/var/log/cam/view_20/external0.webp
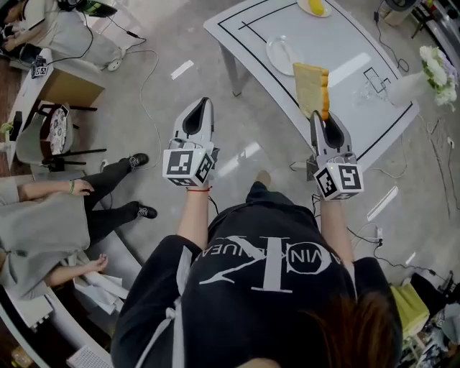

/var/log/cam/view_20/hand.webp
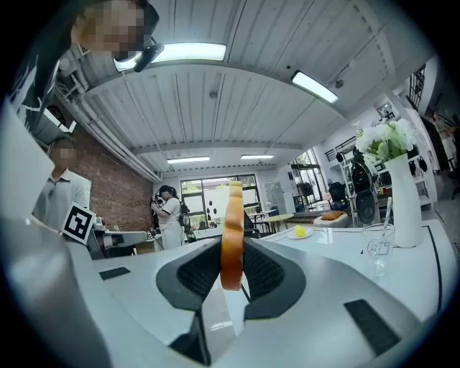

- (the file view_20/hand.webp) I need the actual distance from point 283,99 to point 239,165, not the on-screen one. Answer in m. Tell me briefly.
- The actual distance between point 283,99 and point 239,165 is close to 3.25 meters.
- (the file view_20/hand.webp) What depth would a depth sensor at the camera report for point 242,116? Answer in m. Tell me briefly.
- The distance from the camera to point 242,116 is 2.16 meters.
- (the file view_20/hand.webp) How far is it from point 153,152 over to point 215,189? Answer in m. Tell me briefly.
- A string stretched from point 153,152 to point 215,189 would measure 2.91 meters.
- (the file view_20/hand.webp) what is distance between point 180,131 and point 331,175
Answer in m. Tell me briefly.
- The Euclidean distance from point 180,131 to point 331,175 measures 6.60 meters.
